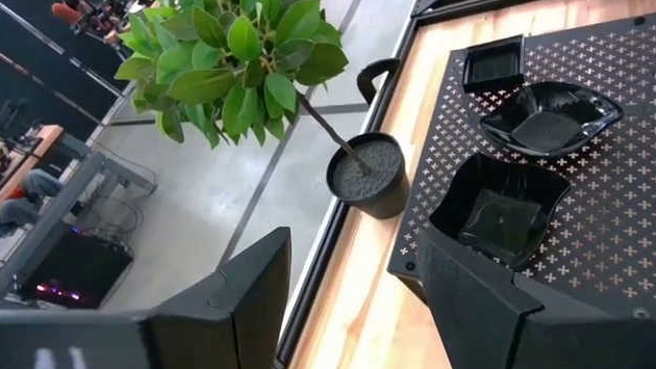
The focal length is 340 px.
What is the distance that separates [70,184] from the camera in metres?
2.473

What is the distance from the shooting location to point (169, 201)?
2656mm

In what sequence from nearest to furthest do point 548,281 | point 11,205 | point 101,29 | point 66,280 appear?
point 548,281
point 66,280
point 11,205
point 101,29

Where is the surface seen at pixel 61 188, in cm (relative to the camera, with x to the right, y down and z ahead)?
(-200.0, 3.1, 251.4)

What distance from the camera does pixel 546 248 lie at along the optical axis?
0.281m

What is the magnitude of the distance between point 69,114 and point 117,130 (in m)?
0.523

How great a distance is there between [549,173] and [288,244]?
0.265m

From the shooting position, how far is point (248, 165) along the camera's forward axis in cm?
235.7

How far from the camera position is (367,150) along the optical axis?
1.721ft

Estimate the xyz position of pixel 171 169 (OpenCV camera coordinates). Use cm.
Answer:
(-136.3, -12.7, 292.9)

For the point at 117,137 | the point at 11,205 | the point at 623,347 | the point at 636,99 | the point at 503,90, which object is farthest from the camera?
the point at 117,137

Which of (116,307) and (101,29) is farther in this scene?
(101,29)

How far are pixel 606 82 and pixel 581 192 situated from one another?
12.7 cm

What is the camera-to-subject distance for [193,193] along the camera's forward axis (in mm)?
2531

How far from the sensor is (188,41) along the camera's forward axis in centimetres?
25.4

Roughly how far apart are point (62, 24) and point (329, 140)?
3.871 meters

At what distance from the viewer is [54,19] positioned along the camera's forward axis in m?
3.786

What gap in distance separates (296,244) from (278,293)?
66.64 inches

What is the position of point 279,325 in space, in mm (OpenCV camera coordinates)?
(-13, 39, 91)

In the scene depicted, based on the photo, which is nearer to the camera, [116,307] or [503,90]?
[503,90]

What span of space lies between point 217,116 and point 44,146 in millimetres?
2652

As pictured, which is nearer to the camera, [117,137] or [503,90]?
[503,90]

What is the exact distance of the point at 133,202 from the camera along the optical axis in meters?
2.906
